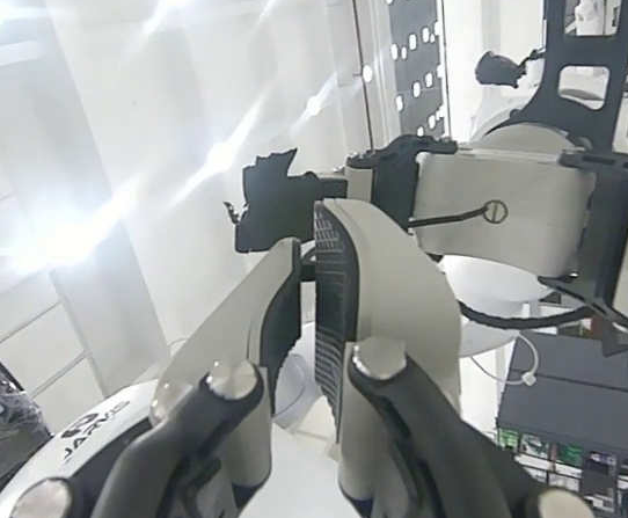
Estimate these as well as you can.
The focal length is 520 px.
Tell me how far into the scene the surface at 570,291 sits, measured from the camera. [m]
0.17

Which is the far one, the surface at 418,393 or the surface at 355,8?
surface at 355,8

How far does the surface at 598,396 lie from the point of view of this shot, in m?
4.14

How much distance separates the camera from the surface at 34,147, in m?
4.69

